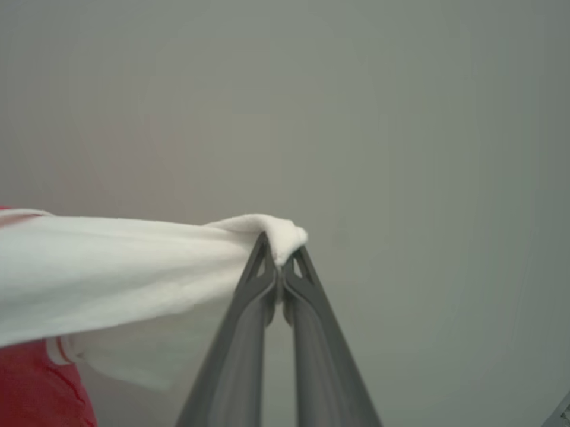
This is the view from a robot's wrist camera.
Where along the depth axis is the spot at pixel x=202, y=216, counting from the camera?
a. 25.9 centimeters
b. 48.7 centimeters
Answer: a. 25.9 centimeters
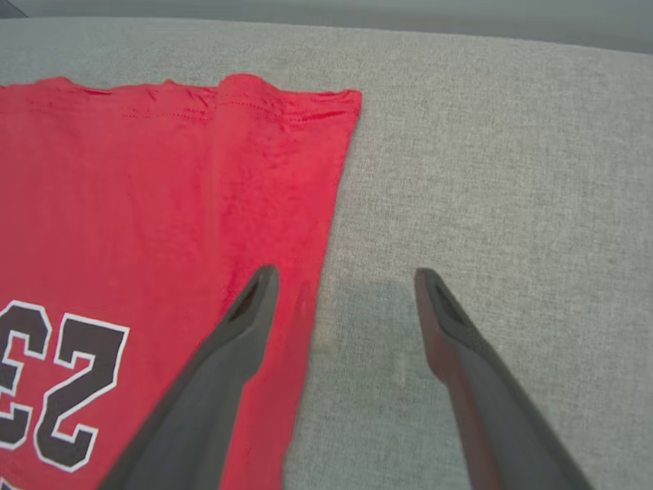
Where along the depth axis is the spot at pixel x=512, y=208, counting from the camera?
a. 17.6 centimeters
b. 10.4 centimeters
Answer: a. 17.6 centimeters
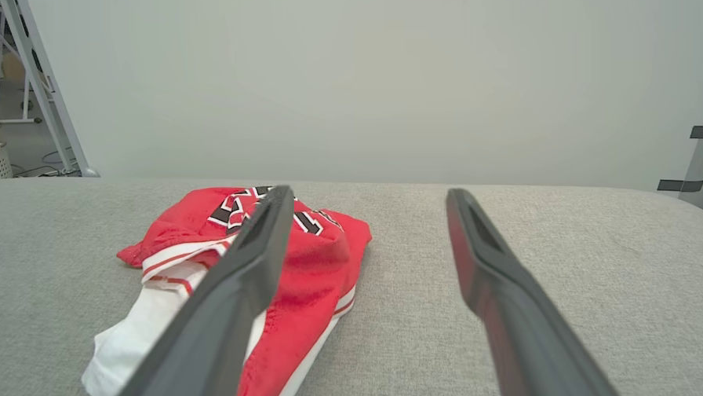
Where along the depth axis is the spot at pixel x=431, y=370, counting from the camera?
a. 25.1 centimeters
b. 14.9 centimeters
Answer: a. 25.1 centimeters
